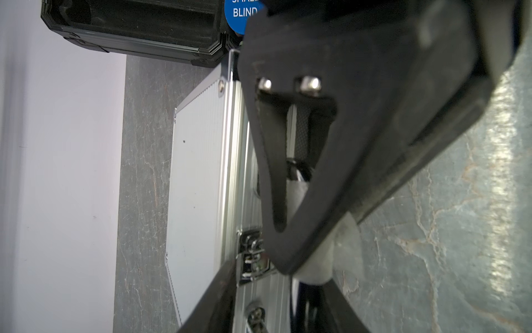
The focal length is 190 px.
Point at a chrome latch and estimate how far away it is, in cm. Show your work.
Location: (253, 264)
Opposite edges: (239, 232), (257, 279)
Apparent size = sqrt((257 - 239)^2 + (279 - 232)^2) = 50 px
Actual size ≈ 2.5 cm
Distance = focal length * actual size / apparent size = 190 * 2.5 / 50 = 9.5 cm
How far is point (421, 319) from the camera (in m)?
0.160
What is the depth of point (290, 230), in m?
0.063
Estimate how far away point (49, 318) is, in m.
0.423
